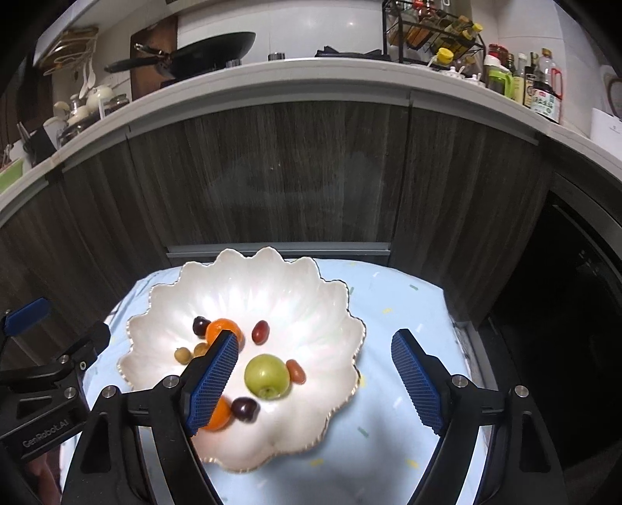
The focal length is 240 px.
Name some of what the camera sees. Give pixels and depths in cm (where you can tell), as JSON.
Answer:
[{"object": "pale blue cloth", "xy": [400, 388]}, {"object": "green fruit", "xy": [267, 375], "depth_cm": 21.7}]

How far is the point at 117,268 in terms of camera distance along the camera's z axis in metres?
0.611

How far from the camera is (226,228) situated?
20.47 inches

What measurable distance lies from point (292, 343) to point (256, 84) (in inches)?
16.00

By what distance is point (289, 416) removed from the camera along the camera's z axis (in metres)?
0.217

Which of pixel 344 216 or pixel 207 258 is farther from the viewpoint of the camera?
pixel 207 258

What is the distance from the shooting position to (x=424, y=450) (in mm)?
178

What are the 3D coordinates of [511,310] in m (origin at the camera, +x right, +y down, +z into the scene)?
(0.582, 0.126, 0.527)

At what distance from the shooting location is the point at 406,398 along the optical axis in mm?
229

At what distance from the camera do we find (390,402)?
229 millimetres

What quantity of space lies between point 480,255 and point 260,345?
0.594 meters

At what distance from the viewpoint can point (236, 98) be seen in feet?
1.089

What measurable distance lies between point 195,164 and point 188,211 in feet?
0.388

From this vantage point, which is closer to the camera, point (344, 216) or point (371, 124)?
point (371, 124)

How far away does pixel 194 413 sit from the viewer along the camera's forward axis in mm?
62

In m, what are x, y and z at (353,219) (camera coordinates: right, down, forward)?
(0.083, -0.102, 0.500)

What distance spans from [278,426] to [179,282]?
0.232m

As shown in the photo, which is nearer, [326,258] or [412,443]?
[412,443]
